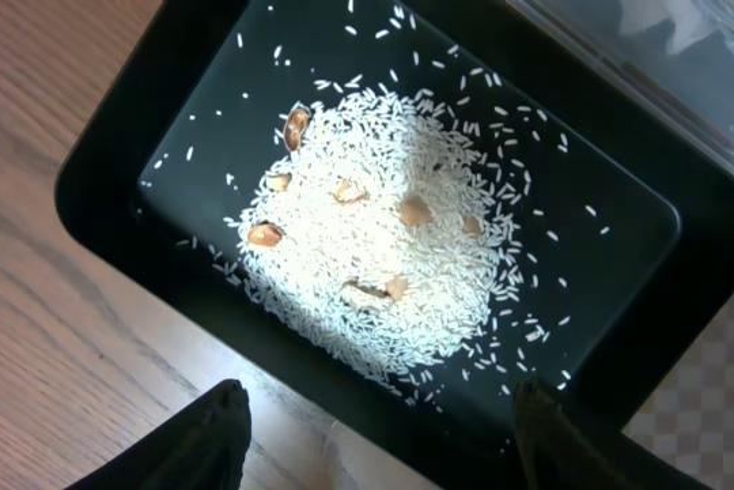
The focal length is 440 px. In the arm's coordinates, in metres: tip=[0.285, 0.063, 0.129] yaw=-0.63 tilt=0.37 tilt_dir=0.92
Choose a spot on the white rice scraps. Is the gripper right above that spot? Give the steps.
White rice scraps: pixel (389, 259)
Where the gripper would land: (374, 288)
Error right in the picture ≈ 0.007 m
Error up in the picture ≈ 0.015 m
Picture right, in the arm's axes = (cos(yaw), sin(yaw)) = (cos(-0.63), sin(-0.63)) = (0.808, -0.589)
Picture up, in the arm's axes = (-sin(yaw), cos(yaw)) = (0.589, 0.808)
Move = error right · picture right + error up · picture up = 0.007 · (0.808, -0.589) + 0.015 · (0.589, 0.808) = (0.014, 0.008) m
Target = tip + move = (0.285, 0.063) + (0.014, 0.008) = (0.299, 0.071) m
Length of the move = √(0.014² + 0.008²) = 0.016 m
Lined up (within 0.02 m)? 0.016 < 0.02, so yes
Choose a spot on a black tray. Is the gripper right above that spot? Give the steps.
Black tray: pixel (676, 285)
Where the gripper would land: (374, 288)
Error right in the picture ≈ 0.152 m
Error up in the picture ≈ 0.006 m
Picture right, in the arm's axes = (cos(yaw), sin(yaw)) = (cos(-0.63), sin(-0.63)) = (0.808, -0.589)
Picture up, in the arm's axes = (-sin(yaw), cos(yaw)) = (0.589, 0.808)
Move = error right · picture right + error up · picture up = 0.152 · (0.808, -0.589) + 0.006 · (0.589, 0.808) = (0.126, -0.085) m
Target = tip + move = (0.285, 0.063) + (0.126, -0.085) = (0.411, -0.022) m
Length of the move = √(0.126² + (-0.085)²) = 0.152 m
Lined up (within 0.02 m)? 0.152 ≥ 0.02, so no
